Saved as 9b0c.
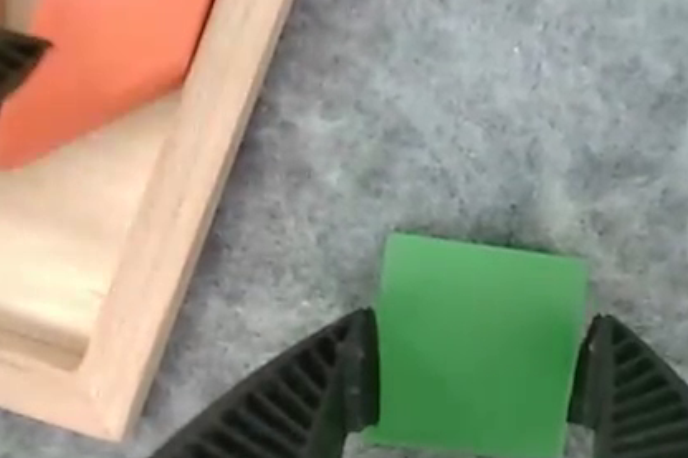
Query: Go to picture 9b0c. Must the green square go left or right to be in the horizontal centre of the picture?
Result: left
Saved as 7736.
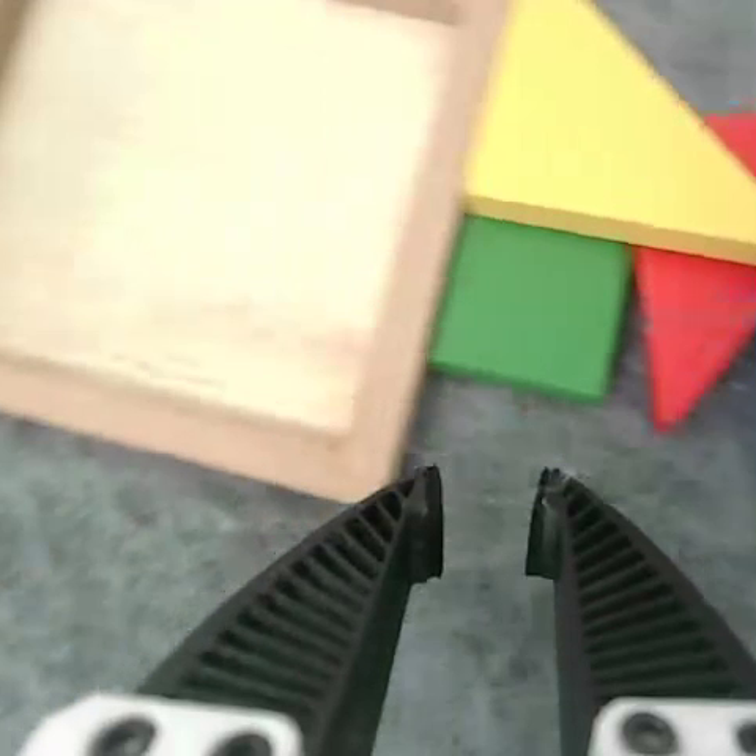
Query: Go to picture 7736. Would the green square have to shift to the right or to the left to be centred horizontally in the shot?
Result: left
